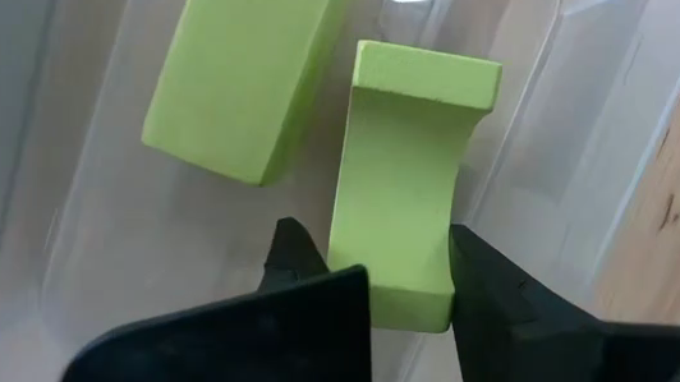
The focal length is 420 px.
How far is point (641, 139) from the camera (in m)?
0.135
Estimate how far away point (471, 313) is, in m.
0.083
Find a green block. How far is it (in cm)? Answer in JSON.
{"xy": [425, 91], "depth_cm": 8.8}
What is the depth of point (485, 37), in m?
0.128
